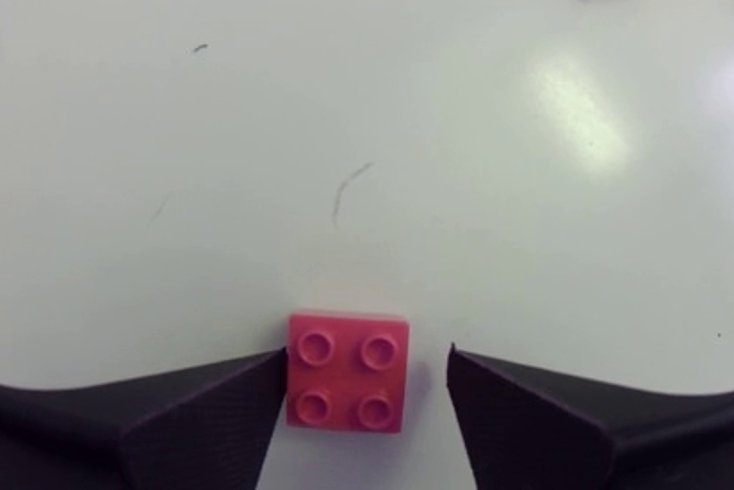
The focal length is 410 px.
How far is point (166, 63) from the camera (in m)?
0.13
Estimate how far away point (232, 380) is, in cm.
8.5
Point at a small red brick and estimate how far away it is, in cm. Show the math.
Position in the image: (350, 373)
Opposite edges: (286, 369), (406, 376)
Apparent size = sqrt((406 - 286)^2 + (376 - 369)^2) = 120 px
Real size ≈ 3.3 cm
Distance from the camera = focal length * real size / apparent size = 410 * 3.3 / 120 = 11.3 cm
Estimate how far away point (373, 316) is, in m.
0.12
